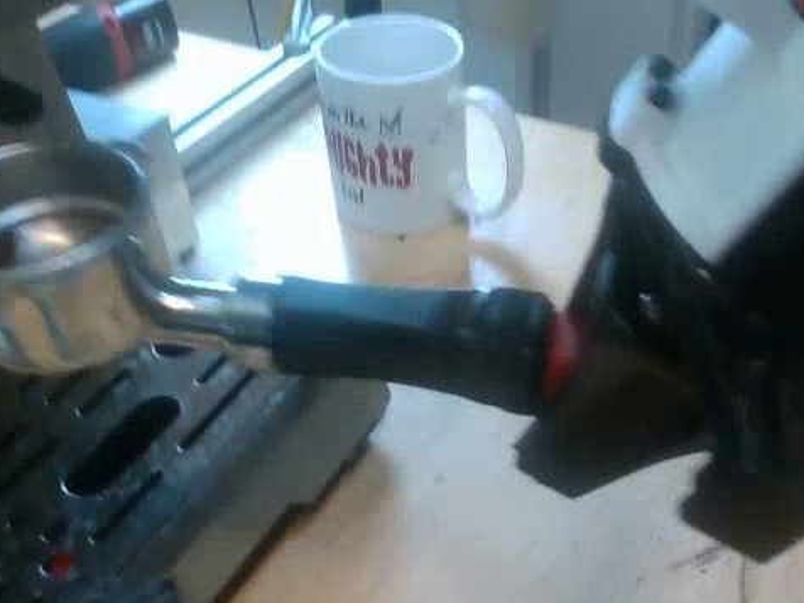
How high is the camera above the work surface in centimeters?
roughly 34 cm

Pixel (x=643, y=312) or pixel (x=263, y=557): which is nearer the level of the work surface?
pixel (x=263, y=557)

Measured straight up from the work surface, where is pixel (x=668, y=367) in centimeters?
roughly 19 cm

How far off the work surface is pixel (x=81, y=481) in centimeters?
roughly 5 cm

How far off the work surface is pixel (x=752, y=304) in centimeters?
roughly 21 cm

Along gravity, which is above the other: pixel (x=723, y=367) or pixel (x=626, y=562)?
pixel (x=723, y=367)

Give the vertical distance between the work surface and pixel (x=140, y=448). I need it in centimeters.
roughly 5 cm

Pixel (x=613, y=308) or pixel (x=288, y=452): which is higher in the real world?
pixel (x=613, y=308)

